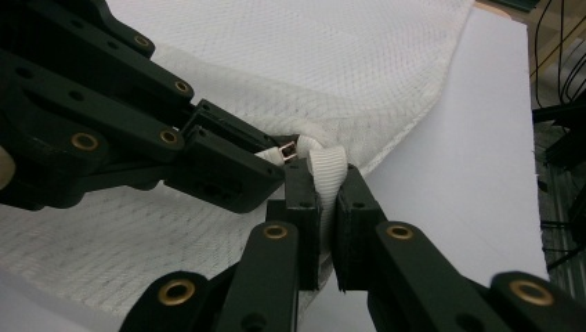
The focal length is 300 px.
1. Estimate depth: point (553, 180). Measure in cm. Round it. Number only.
112
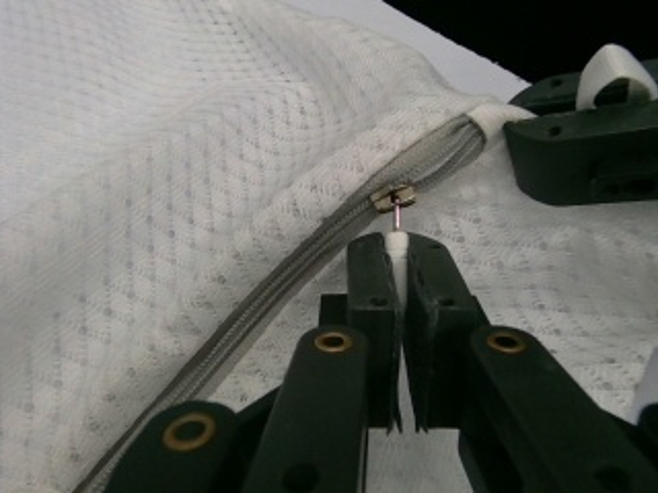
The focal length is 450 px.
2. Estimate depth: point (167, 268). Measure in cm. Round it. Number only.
13
